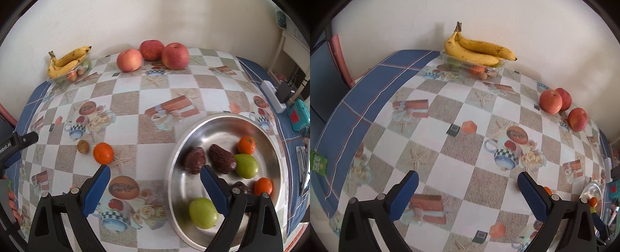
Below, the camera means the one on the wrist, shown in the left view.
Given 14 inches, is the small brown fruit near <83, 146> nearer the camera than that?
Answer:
yes
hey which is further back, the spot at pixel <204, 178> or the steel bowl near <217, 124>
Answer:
steel bowl near <217, 124>
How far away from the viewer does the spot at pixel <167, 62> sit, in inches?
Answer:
10.6
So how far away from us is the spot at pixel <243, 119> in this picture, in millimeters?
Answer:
175
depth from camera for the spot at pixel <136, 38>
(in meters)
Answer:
0.334
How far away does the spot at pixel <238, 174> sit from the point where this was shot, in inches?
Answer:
6.5
